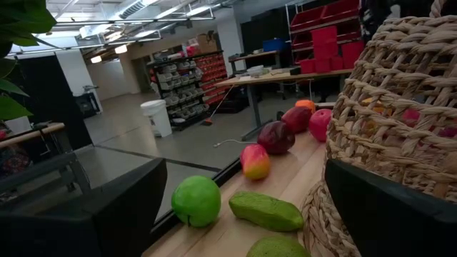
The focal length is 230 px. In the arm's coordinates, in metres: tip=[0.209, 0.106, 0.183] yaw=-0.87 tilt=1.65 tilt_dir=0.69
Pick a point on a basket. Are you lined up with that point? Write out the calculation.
Basket: pixel (405, 68)
Spot straight below the gripper: below the image
Error right in the image ≈ 0.140 m
Error up in the image ≈ 0.096 m
Image right, in the arm's axes = (cos(yaw), sin(yaw)) = (cos(-0.87), sin(-0.87)) = (0.645, -0.764)
Image up, in the arm's axes = (-sin(yaw), cos(yaw)) = (0.764, 0.645)
Move = error right × image right + error up × image up = 0.140 × (0.645, -0.764) + 0.096 × (0.764, 0.645) = (0.164, -0.045) m
Target = tip + move = (0.209, 0.106) + (0.164, -0.045) = (0.373, 0.061) m
Distance to move = √(0.164² + (-0.045)²) = 0.170 m
Lined up (within 0.02 m)? 0.170 ≥ 0.02, so no
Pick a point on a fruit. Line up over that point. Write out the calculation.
Fruit: pixel (273, 213)
Spot straight below the gripper: below the image
Error right in the image ≈ 0.022 m
Error up in the image ≈ 0.184 m
Image right, in the arm's axes = (cos(yaw), sin(yaw)) = (cos(-0.87), sin(-0.87)) = (0.645, -0.764)
Image up, in the arm's axes = (-sin(yaw), cos(yaw)) = (0.764, 0.645)
Move = error right × image right + error up × image up = 0.022 × (0.645, -0.764) + 0.184 × (0.764, 0.645) = (0.155, 0.102) m
Target = tip + move = (0.209, 0.106) + (0.155, 0.102) = (0.364, 0.208) m
Distance to move = √(0.155² + 0.102²) = 0.186 m
Lined up before moving (within 0.02 m)? 0.186 ≥ 0.02, so no
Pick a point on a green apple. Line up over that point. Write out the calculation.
Green apple: pixel (196, 198)
Spot straight below the gripper: below the image
Error right in the image ≈ -0.091 m
Error up in the image ≈ 0.219 m
Image right, in the arm's axes = (cos(yaw), sin(yaw)) = (cos(-0.87), sin(-0.87)) = (0.645, -0.764)
Image up, in the arm's axes = (-sin(yaw), cos(yaw)) = (0.764, 0.645)
Move = error right × image right + error up × image up = -0.091 × (0.645, -0.764) + 0.219 × (0.764, 0.645) = (0.109, 0.211) m
Target = tip + move = (0.209, 0.106) + (0.109, 0.211) = (0.318, 0.317) m
Distance to move = √(0.109² + 0.211²) = 0.237 m
Lined up before moving (within 0.02 m)? 0.237 ≥ 0.02, so no
